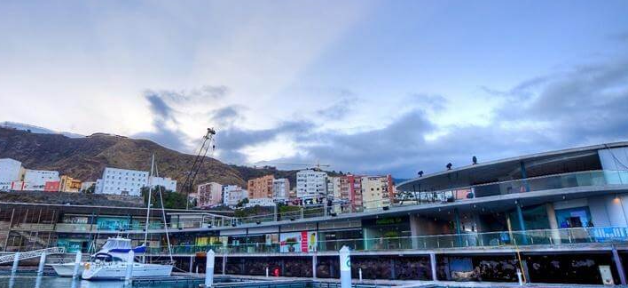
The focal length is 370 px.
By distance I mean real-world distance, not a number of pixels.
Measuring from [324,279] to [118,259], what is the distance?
24110 mm

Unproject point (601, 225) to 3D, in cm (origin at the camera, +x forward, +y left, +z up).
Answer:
(2373, -1708, -486)

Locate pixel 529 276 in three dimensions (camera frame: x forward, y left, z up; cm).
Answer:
(2340, -1276, -795)

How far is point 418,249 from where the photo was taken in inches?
1070

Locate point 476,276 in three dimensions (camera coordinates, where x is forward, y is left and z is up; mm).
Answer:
(25186, -10489, -8657)

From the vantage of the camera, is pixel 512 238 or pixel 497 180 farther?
pixel 497 180

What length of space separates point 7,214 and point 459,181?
6667 centimetres

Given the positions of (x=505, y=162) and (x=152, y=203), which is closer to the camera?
(x=505, y=162)

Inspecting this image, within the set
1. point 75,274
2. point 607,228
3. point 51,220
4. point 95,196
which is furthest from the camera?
point 95,196

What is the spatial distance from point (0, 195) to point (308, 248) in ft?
226

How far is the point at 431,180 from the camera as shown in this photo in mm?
32672

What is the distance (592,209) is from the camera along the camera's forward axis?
24330 millimetres

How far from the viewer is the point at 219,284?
87.3 feet

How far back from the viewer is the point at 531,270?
2350 centimetres

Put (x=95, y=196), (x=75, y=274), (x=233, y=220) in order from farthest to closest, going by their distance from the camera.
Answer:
(x=95, y=196) → (x=233, y=220) → (x=75, y=274)

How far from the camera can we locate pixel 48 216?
5737 cm

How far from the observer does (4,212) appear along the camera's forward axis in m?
55.6

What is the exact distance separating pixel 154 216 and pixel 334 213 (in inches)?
1876

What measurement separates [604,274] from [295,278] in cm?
2072

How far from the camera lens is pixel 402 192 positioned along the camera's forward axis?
3707cm

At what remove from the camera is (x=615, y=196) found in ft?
77.5

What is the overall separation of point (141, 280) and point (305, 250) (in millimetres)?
15271

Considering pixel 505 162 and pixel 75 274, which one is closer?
pixel 505 162
